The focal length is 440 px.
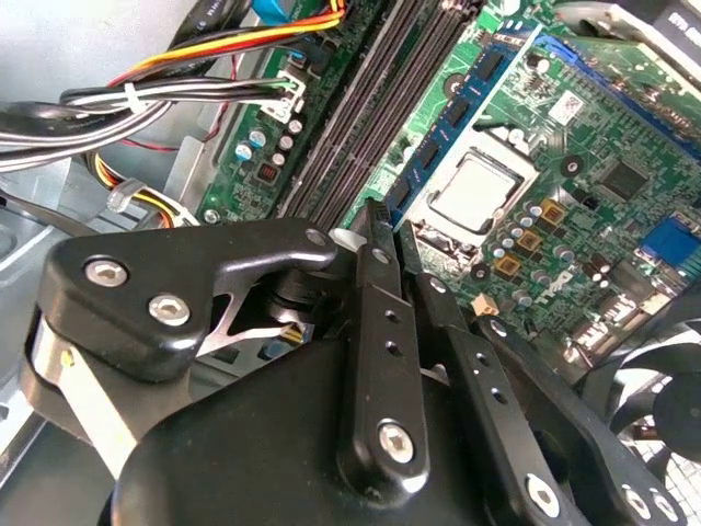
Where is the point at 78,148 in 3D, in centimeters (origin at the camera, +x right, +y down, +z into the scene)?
(-9.5, -3.9, 15.1)

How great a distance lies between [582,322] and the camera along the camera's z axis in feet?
0.892

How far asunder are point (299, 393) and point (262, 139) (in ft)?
0.505

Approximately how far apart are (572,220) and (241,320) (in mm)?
201

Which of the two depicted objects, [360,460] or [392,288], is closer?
[360,460]

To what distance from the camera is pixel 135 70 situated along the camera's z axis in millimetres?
146

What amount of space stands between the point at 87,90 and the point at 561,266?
0.807ft

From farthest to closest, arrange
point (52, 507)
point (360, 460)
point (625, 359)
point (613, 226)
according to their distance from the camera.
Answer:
1. point (613, 226)
2. point (625, 359)
3. point (52, 507)
4. point (360, 460)

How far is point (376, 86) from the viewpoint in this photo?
0.194 metres

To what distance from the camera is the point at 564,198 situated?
23.0cm

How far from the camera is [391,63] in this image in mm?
190

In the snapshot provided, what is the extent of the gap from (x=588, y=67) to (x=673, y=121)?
0.041 metres

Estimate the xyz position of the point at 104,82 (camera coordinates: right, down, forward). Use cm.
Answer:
(-12.0, -8.7, 21.1)

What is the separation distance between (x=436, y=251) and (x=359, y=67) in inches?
4.29

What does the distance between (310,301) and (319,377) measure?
0.120 ft

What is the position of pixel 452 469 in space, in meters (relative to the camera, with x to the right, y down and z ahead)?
(0.018, 0.036, 0.073)

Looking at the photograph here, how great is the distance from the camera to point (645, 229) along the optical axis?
241 mm

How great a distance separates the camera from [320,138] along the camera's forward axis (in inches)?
7.53

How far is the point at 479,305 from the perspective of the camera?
10.11 inches

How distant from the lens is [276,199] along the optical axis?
0.221 metres

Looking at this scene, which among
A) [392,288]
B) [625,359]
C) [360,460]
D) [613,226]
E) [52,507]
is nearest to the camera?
[360,460]

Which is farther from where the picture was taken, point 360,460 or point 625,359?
point 625,359

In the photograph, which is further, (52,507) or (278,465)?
(52,507)
